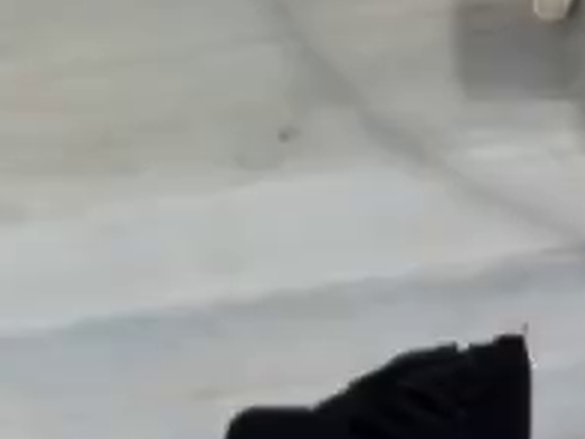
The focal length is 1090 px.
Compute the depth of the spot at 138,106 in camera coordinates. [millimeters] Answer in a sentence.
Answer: The distance between the camera and the spot at 138,106 comes out to 439 millimetres.
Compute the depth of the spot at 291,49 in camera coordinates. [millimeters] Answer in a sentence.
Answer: The distance between the camera and the spot at 291,49 comes out to 413 millimetres.
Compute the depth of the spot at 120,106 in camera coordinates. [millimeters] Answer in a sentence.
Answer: The distance between the camera and the spot at 120,106 comes out to 441 millimetres.
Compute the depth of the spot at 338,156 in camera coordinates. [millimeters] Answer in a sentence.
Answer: The distance between the camera and the spot at 338,156 comes out to 425 millimetres.
